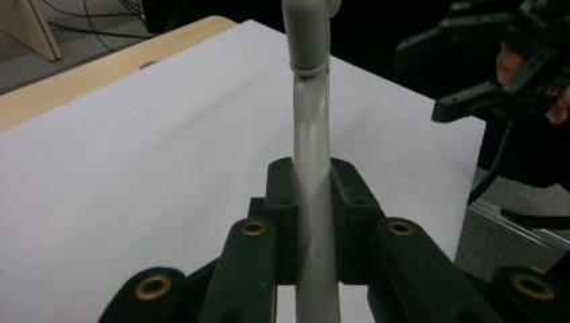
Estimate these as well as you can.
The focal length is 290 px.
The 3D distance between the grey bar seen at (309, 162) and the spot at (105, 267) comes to 24.1 cm.
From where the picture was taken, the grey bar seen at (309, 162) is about 10.5 cm away.
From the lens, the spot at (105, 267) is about 25.4 cm away.
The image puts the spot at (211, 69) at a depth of 47.7 cm.
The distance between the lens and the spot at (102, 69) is 46.2 cm.
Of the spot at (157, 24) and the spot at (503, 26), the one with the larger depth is the spot at (157, 24).
